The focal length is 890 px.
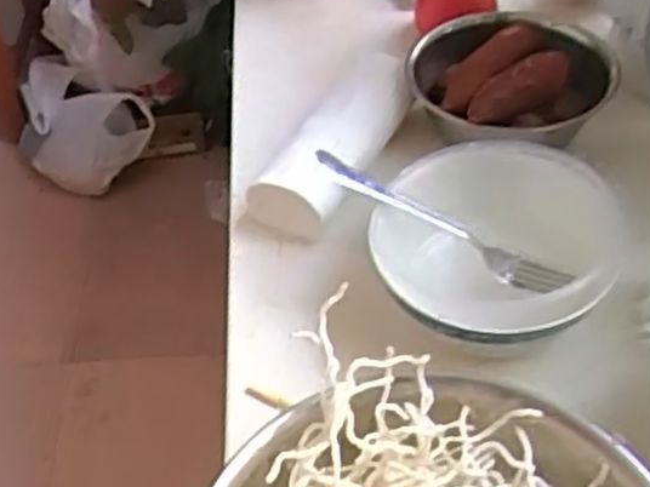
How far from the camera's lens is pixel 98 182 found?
1954mm

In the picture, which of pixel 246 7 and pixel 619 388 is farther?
pixel 246 7

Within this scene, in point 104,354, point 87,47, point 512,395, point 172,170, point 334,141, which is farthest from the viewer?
point 172,170

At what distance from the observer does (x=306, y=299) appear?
61.4cm

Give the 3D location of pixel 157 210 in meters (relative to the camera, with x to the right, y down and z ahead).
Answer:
(-0.357, -0.071, 1.872)

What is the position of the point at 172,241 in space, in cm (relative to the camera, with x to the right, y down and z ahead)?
(-31.2, -0.4, 180.6)

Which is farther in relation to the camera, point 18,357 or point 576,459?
point 18,357

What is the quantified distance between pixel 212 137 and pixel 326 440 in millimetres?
1641

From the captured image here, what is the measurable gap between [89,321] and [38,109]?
21.24 inches

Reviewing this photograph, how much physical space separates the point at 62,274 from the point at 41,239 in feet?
0.467

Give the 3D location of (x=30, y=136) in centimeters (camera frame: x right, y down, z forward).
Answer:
(-70.5, -25.8, 209.5)

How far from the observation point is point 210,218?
1.820m

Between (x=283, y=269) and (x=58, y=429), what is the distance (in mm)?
1029

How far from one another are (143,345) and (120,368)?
0.062m

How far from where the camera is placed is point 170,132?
80.24 inches

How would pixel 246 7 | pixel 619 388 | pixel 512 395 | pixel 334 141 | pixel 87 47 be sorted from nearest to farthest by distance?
pixel 512 395 → pixel 619 388 → pixel 334 141 → pixel 246 7 → pixel 87 47

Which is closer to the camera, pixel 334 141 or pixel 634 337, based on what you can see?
pixel 634 337

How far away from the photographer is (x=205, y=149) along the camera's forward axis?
204.8 centimetres

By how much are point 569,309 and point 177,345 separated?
1.178 meters

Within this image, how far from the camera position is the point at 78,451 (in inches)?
58.23

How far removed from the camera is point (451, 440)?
47.9 centimetres

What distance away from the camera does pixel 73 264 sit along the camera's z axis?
1.825 metres

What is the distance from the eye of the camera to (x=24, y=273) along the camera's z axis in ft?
6.049
